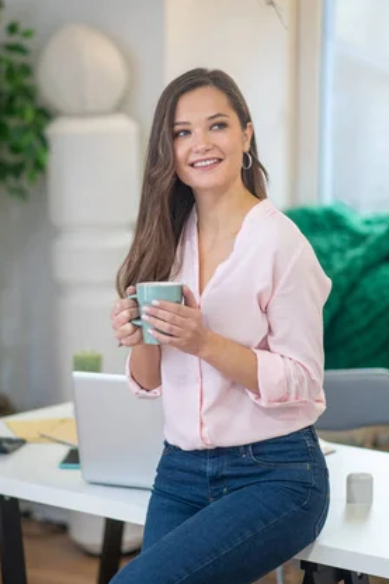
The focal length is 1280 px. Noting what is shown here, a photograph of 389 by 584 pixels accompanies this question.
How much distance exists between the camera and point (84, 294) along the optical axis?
14.5ft

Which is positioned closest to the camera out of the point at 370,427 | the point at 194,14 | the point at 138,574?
the point at 138,574

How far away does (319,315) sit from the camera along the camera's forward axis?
2271 millimetres

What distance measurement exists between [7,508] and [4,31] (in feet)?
7.82

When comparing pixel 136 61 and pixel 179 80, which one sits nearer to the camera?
pixel 179 80

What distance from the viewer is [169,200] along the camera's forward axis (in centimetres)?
245

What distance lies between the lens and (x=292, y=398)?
2.20 m

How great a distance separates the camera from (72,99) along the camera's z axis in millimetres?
4341

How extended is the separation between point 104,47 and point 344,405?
1.65 m

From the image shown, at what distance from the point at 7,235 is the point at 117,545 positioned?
1.94 metres

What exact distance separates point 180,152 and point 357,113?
7.76ft

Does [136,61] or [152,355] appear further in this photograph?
[136,61]

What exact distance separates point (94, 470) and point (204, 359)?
1.70 ft

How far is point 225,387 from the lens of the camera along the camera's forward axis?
7.43ft

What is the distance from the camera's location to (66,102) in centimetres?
436

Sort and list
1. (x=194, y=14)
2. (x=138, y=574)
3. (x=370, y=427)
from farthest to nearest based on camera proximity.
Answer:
(x=194, y=14) → (x=370, y=427) → (x=138, y=574)

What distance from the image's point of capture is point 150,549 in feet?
7.08

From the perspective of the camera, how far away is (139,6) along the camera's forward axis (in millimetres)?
4355

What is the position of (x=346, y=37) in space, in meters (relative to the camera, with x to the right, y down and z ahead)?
(0.54, -0.91, 4.59)

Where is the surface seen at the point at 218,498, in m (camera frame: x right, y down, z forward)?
(0.04, 0.36, 2.24)

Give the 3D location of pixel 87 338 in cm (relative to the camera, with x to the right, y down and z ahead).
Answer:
(-37, 16, 443)

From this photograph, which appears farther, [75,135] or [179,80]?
[75,135]

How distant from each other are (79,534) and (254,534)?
2327mm
